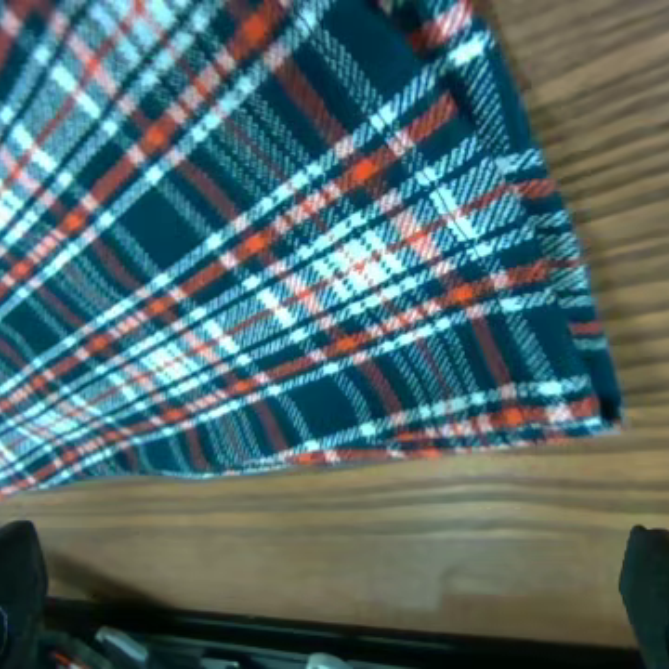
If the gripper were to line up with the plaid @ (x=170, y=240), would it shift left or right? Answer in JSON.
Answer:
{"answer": "left"}
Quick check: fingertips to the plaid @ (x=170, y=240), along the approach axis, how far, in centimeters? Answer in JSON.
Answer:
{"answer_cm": 9.1}
